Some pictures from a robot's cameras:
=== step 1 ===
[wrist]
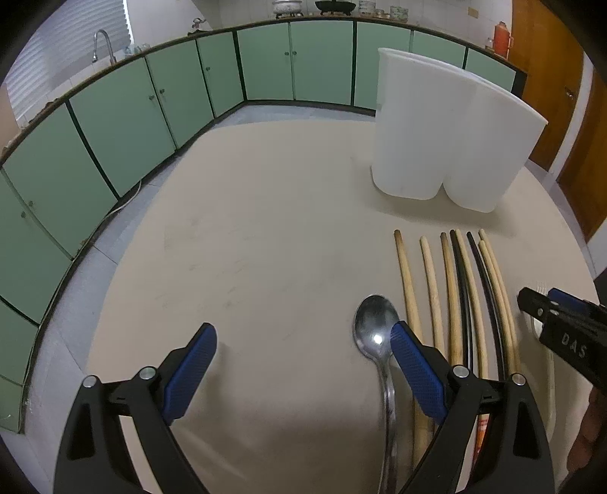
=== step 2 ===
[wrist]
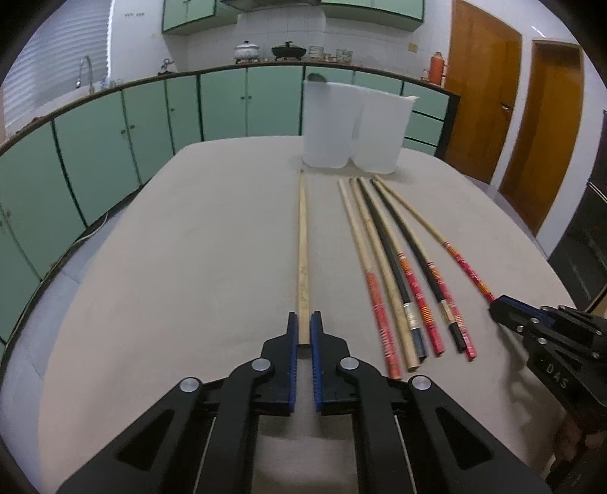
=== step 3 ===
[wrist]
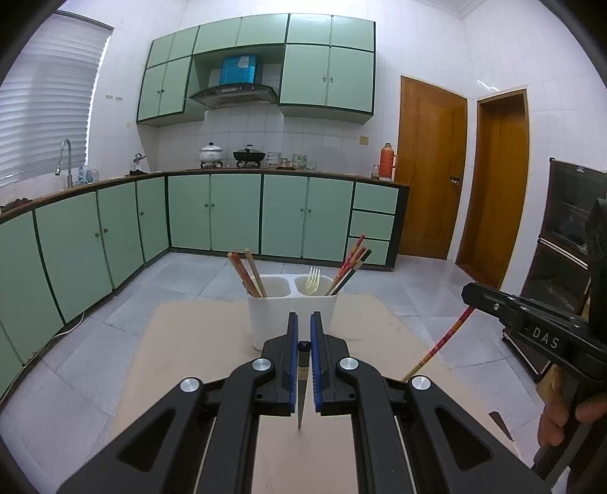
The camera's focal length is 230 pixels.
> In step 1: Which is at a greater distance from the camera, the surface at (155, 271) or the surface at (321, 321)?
the surface at (155, 271)
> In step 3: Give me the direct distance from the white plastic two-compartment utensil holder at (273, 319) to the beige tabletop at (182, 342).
193 mm
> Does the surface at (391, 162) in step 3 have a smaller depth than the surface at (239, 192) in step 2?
nope
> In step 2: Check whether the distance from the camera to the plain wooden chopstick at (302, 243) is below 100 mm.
nope
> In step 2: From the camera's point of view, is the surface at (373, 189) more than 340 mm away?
nope
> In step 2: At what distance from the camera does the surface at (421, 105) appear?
1272 mm
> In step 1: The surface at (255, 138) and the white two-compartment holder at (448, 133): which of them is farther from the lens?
the surface at (255, 138)
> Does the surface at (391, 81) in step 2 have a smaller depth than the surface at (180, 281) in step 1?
nope
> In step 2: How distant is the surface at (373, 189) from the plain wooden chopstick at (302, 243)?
142 mm
